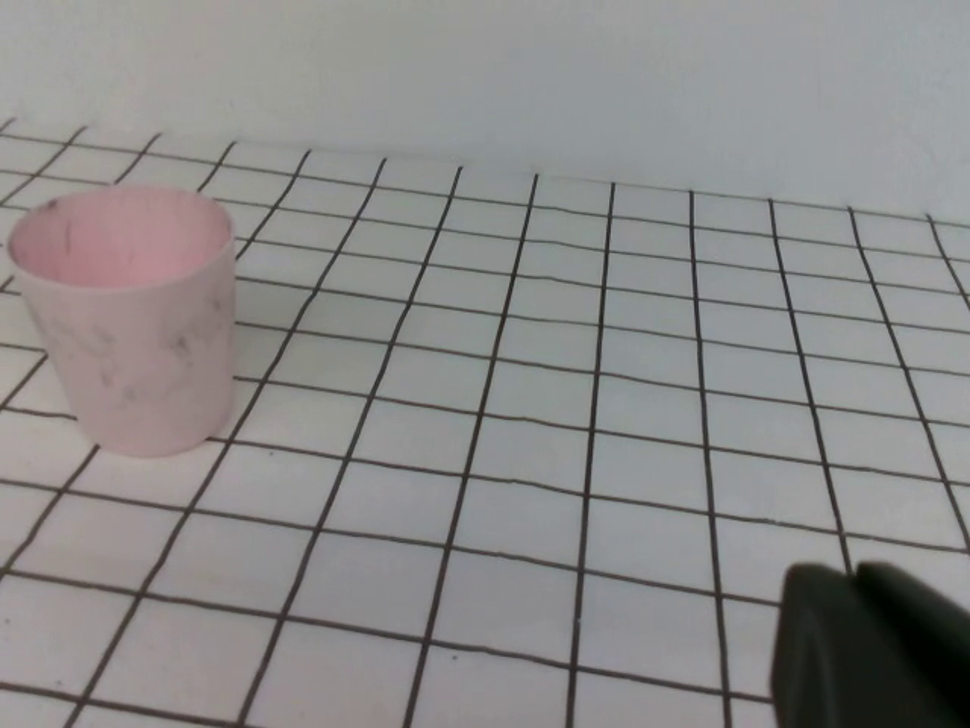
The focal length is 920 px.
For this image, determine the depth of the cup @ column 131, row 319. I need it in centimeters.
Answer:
approx. 30.4 centimeters
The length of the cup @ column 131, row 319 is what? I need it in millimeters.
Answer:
approx. 101 millimeters
